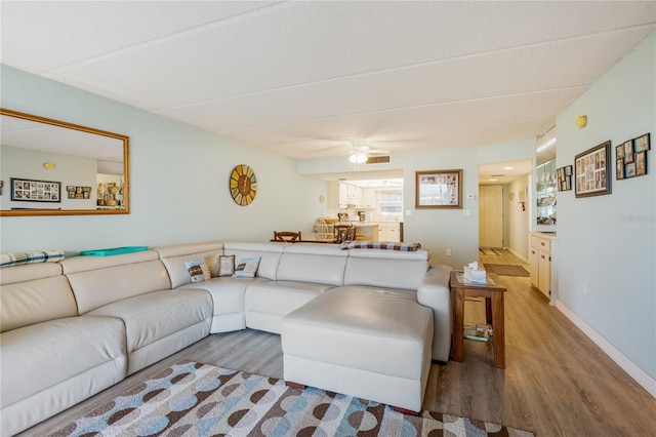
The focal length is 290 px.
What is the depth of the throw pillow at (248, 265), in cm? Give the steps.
Edge pixels: (233, 275), (260, 257)
Real size ≈ 38.1 cm
Size in the image = √((260 - 233)² + (275 - 257)²) = 32 px
Distance from the camera = focal length × real size / size in the image = 290 × 38.1 / 32 = 345.3 cm
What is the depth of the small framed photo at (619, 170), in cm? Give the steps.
Edge pixels: (620, 158), (620, 180)
Real size ≈ 16.4 cm
Size in the image = 180 - 158 = 22 px
Distance from the camera = focal length × real size / size in the image = 290 × 16.4 / 22 = 216.2 cm
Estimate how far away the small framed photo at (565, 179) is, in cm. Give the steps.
Edge pixels: (564, 166), (565, 191)
Real size ≈ 28.2 cm
Size in the image = √((565 - 564)² + (191 - 166)²) = 25 px
Distance from the camera = focal length × real size / size in the image = 290 × 28.2 / 25 = 327.1 cm
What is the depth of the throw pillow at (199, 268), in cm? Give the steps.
Edge pixels: (195, 259), (201, 281)
Real size ≈ 25.3 cm
Size in the image = √((201 - 195)² + (281 - 259)²) = 23 px
Distance from the camera = focal length × real size / size in the image = 290 × 25.3 / 23 = 319.0 cm
